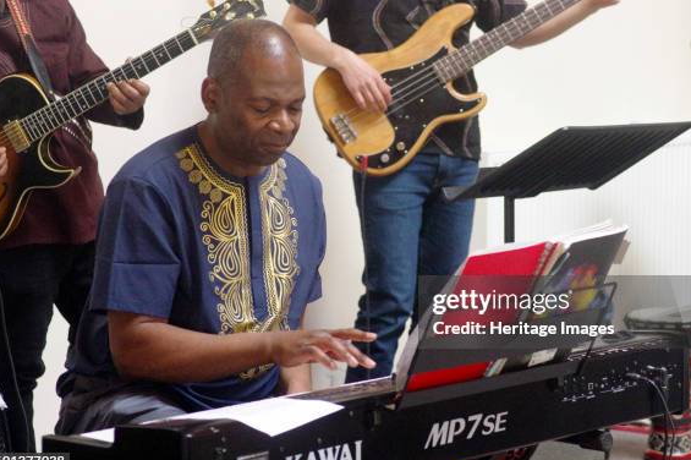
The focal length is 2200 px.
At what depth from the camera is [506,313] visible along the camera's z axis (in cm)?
307

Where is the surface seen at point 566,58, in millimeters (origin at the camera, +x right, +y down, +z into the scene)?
(873, -677, 8681)

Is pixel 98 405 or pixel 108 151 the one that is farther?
pixel 108 151

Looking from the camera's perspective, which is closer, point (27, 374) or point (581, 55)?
point (27, 374)

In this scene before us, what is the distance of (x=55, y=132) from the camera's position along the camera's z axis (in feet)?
17.7

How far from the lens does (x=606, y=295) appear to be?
11.2ft

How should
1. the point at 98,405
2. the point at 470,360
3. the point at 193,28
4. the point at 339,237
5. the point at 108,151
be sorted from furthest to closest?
the point at 339,237 → the point at 108,151 → the point at 193,28 → the point at 98,405 → the point at 470,360

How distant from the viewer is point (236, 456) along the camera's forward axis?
2.68 metres

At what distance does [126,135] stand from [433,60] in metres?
1.42

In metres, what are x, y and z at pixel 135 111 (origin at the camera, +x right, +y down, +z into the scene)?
(-0.52, -0.29, 5.43)

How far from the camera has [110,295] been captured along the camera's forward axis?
3.56 metres

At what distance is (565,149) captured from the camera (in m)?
4.96

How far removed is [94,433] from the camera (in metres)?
2.89

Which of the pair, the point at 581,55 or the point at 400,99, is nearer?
the point at 400,99

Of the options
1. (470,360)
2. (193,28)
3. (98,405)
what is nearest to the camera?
(470,360)

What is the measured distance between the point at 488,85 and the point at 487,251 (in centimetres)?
584

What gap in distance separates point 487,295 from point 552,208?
5858 millimetres

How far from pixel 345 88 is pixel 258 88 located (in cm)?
211

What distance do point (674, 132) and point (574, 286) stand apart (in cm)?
207

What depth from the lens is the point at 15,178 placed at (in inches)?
206

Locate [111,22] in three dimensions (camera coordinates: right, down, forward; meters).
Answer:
(-0.72, -0.64, 6.81)

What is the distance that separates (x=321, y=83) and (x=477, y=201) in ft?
10.2

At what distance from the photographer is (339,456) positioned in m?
2.88
